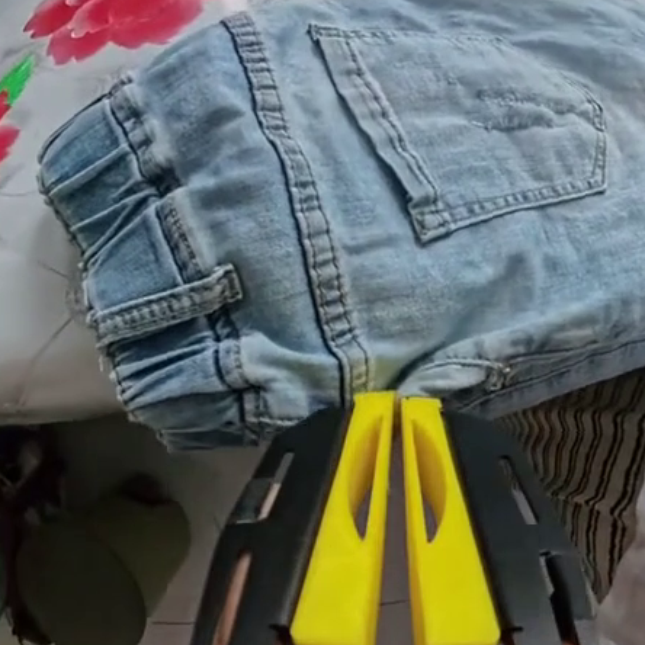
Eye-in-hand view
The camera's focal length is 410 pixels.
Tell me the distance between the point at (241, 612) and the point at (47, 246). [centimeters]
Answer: Approx. 21.5 centimeters
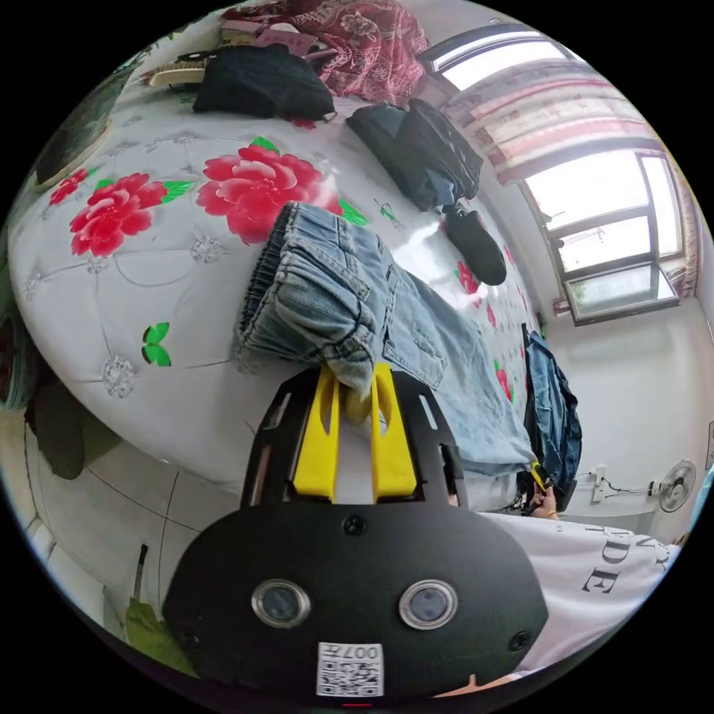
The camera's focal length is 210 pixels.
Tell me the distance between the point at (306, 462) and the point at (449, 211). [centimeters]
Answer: Approx. 72.1 centimeters
